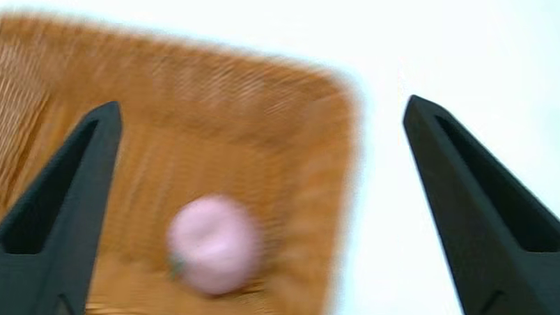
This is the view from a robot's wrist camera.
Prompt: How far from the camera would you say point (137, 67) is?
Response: Approx. 342 mm

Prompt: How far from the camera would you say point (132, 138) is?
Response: Approx. 390 mm

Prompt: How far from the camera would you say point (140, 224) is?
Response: Approx. 365 mm

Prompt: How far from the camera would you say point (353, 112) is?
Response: Approx. 315 mm

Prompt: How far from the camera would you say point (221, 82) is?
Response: Approx. 342 mm

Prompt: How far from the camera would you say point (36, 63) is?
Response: Approx. 347 mm

